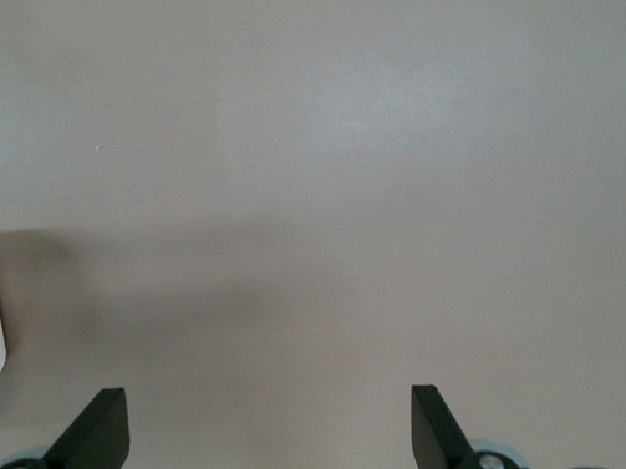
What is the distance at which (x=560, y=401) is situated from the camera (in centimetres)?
65.5

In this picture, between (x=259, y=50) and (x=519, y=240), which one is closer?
(x=259, y=50)

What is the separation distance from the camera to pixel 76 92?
1.908 ft

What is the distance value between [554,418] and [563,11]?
1.720ft

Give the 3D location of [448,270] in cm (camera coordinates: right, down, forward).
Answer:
(17.4, 4.6, 62.4)

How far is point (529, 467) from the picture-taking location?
671 mm

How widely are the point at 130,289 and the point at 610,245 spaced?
0.622m

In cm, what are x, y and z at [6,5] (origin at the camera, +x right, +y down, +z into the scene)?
(-37.2, -27.8, 56.3)

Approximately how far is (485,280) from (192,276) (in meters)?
0.379

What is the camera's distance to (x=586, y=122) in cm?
59.5

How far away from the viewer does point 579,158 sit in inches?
23.71

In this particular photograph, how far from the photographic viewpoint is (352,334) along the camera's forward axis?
2.091 ft

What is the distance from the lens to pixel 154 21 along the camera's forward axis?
56.9 centimetres

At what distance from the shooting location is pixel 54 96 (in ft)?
1.910

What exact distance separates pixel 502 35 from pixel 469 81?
0.066 meters

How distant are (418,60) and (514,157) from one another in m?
0.170

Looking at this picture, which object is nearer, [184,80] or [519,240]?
[184,80]

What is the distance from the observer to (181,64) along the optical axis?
578 mm

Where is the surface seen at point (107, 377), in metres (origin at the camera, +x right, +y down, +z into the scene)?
(-0.276, 0.193, 0.644)

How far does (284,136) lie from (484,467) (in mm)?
523
